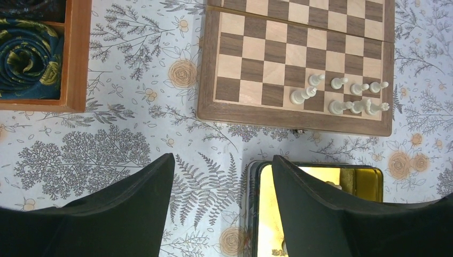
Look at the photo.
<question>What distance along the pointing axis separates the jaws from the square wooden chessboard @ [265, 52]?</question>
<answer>19.9 cm.</answer>
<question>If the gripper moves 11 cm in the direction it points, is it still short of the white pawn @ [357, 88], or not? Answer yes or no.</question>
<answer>Yes.</answer>
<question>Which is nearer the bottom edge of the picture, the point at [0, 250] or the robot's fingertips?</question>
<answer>The point at [0, 250].</answer>
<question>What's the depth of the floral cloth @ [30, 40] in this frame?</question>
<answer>24.4 cm.</answer>
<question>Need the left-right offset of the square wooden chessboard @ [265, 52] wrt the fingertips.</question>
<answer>Right 5.3 cm.</answer>
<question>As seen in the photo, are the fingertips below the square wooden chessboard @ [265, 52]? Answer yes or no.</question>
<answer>Yes.</answer>
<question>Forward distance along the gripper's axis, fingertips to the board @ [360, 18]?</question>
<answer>26.8 cm.</answer>
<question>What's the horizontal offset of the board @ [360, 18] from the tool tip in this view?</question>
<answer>Right 20.2 cm.</answer>
